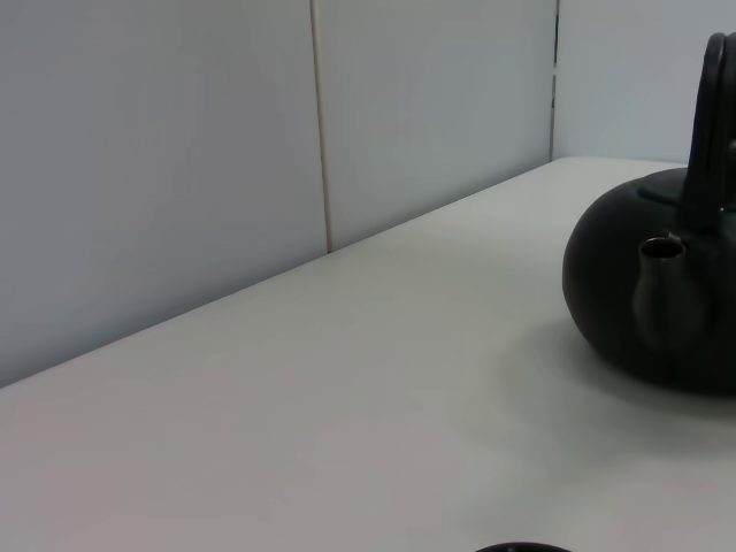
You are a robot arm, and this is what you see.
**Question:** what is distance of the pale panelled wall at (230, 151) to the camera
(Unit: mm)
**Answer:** Approx. 454 mm

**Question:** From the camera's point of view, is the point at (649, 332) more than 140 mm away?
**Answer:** Yep

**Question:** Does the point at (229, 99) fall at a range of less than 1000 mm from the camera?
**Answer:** Yep

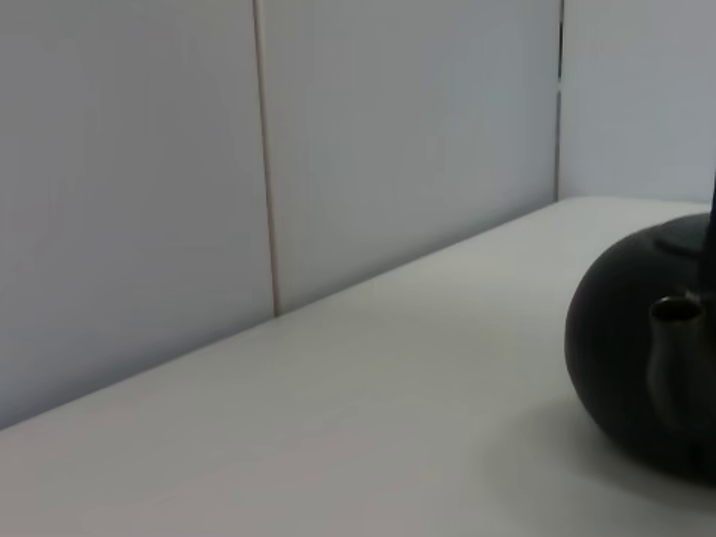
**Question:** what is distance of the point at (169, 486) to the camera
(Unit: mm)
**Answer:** Approx. 362 mm

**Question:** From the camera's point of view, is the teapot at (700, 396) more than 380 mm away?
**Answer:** Nope

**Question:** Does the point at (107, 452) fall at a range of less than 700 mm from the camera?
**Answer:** Yep

